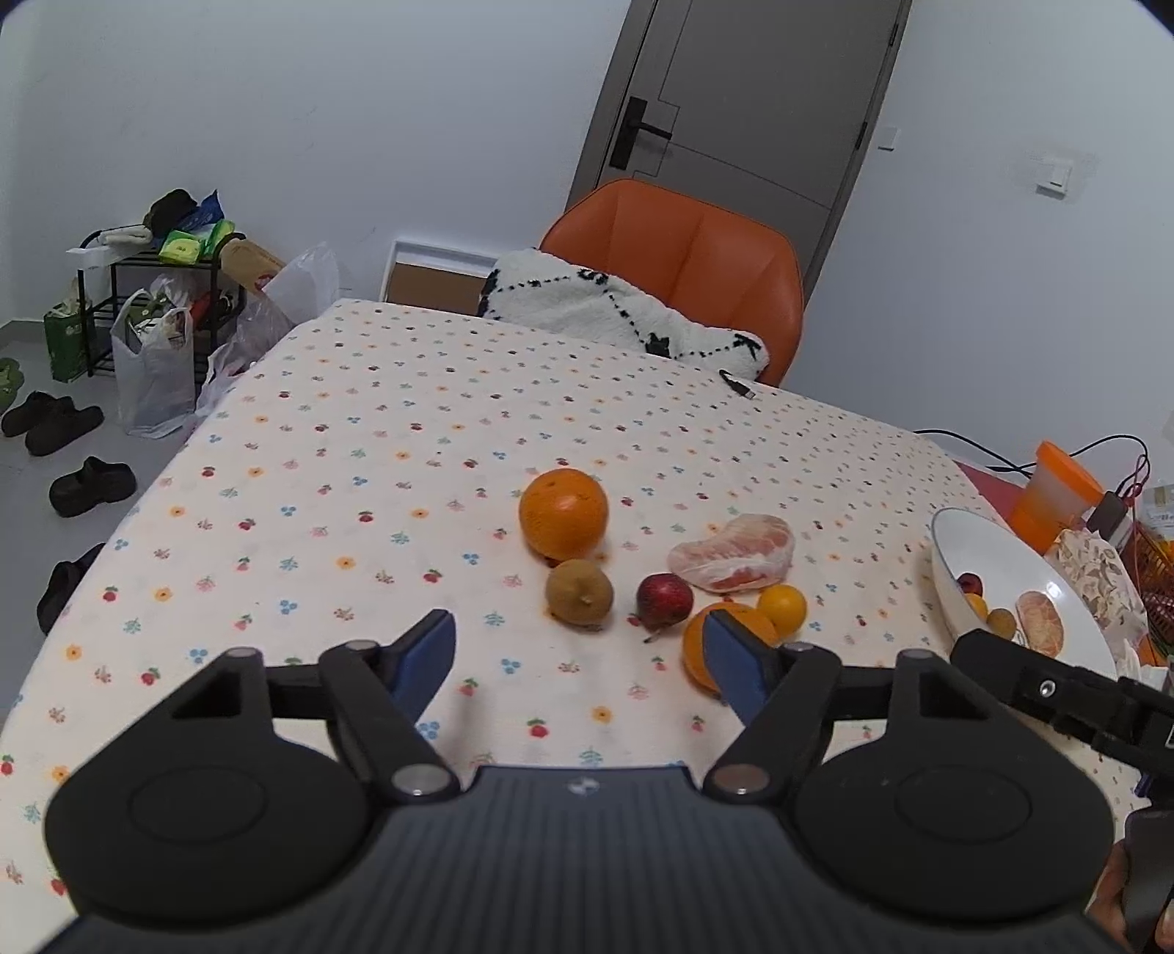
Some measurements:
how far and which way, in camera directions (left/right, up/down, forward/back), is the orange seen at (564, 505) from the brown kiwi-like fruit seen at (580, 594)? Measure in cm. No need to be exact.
1 to the left, 3 up, 2 forward
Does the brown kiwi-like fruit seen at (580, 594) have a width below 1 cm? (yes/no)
No.
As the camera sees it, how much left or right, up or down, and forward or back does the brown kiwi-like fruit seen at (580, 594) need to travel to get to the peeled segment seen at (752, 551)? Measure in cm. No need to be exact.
9 to the right, 1 up, 6 forward
